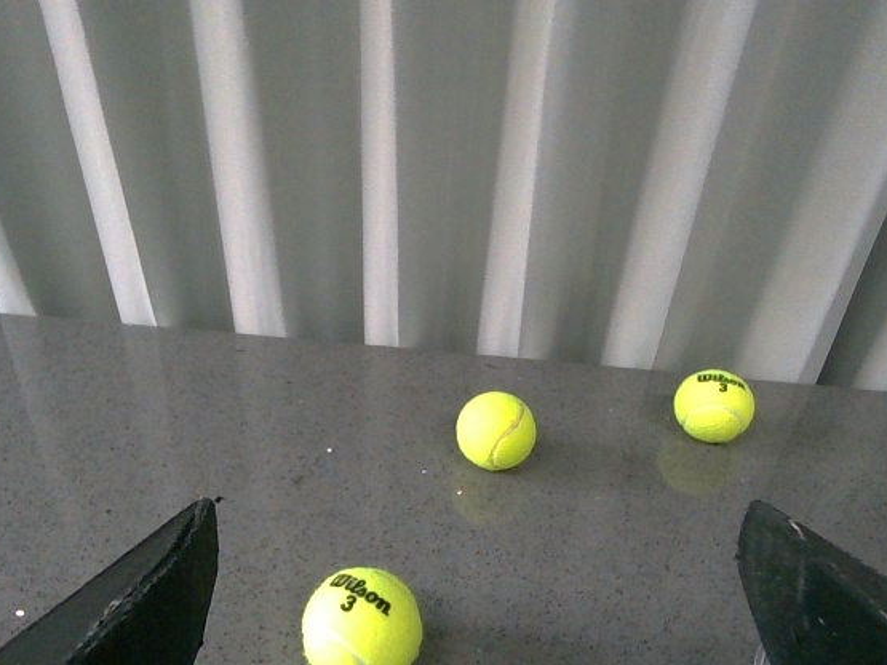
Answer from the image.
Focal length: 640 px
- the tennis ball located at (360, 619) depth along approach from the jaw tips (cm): 16
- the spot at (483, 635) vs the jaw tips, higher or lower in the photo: lower
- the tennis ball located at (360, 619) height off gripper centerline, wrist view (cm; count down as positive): 21
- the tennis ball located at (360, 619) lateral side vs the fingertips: left
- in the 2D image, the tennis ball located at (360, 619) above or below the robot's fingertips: below
